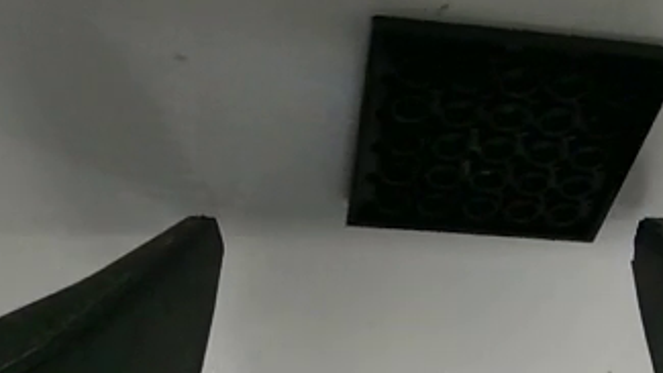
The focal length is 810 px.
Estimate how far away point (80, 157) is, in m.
0.138
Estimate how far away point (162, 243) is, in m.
0.125
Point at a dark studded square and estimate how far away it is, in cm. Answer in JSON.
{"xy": [498, 131], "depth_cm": 13.3}
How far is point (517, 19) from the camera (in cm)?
11.9
